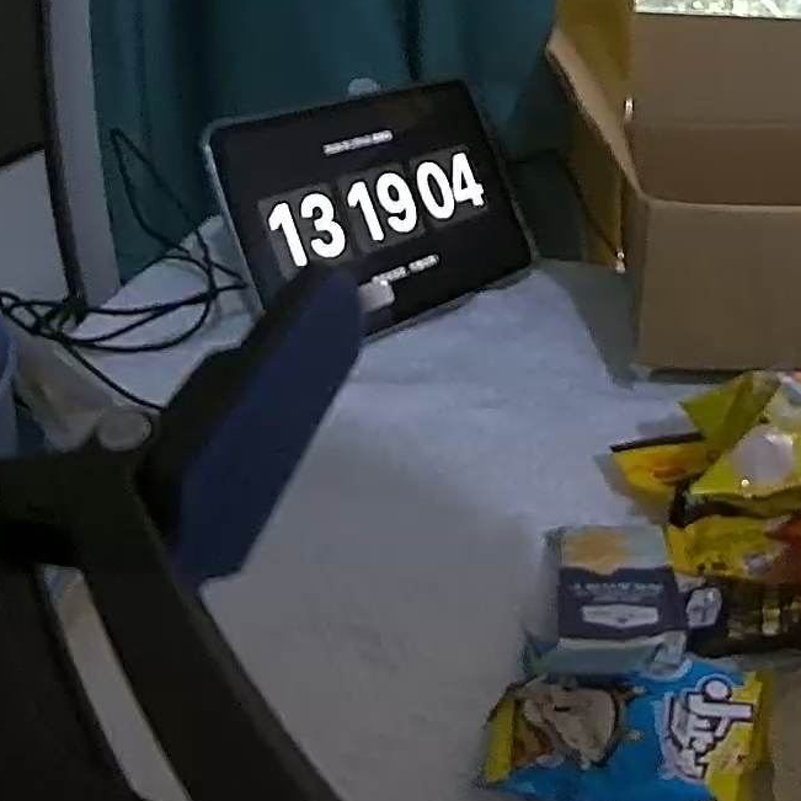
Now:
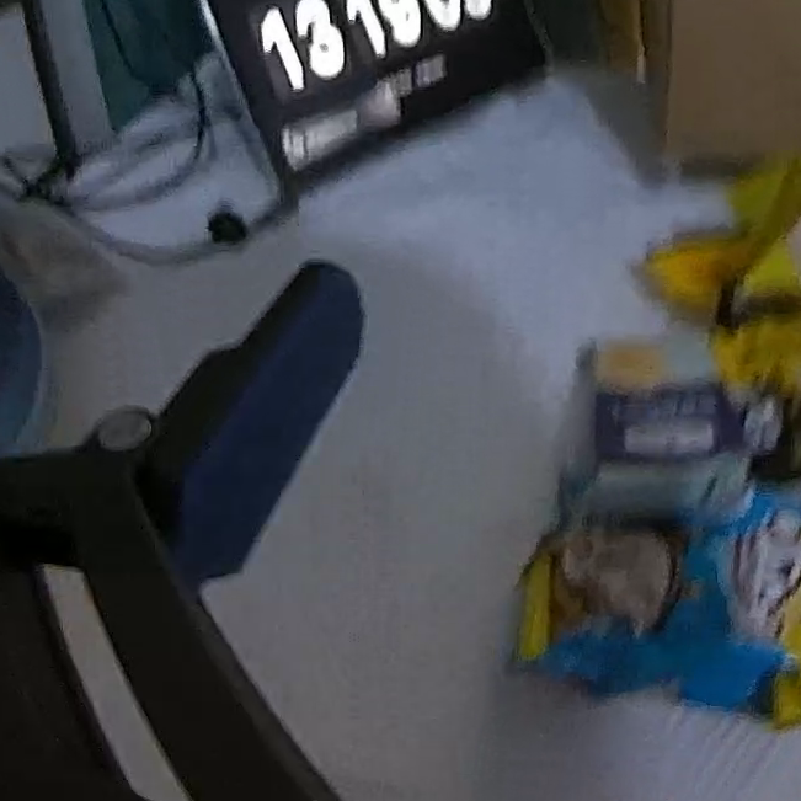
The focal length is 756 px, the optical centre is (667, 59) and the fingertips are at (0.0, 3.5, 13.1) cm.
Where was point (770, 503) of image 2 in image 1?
[705, 670]
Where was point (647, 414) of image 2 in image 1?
[604, 593]
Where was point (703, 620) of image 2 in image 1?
[640, 760]
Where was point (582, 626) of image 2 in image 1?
[539, 759]
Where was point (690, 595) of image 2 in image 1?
[630, 739]
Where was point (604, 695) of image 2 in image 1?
out of view
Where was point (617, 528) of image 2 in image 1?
[572, 684]
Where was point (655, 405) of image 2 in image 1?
[611, 585]
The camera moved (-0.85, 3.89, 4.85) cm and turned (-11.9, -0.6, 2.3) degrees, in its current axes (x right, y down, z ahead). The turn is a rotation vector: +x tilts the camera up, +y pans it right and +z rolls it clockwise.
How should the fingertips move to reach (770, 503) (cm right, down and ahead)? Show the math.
Same point in image 1: (705, 670)
Lens distortion: too large to triangulate
Estimated depth ≈ 22.1 cm
Right of the camera ≈ 3.5 cm
Down from the camera ≈ 15.0 cm
From the fingertips = (right, down, depth) - fingertips = (3.5, 15.0, 22.1) - (0.0, 3.5, 13.1) = (3.5, 11.5, 9.0) cm
Between the fingers? no
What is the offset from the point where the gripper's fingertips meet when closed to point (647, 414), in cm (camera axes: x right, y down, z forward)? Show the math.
Same point in image 1: (604, 593)
Lens distortion: too large to triangulate
Estimated depth ≈ 24.7 cm
Right of the camera ≈ -0.7 cm
Down from the camera ≈ 12.6 cm
From the fingertips = (right, down, depth) - fingertips = (-0.7, 12.6, 24.7) - (0.0, 3.5, 13.1) = (-0.7, 9.1, 11.6) cm
Between the fingers? no
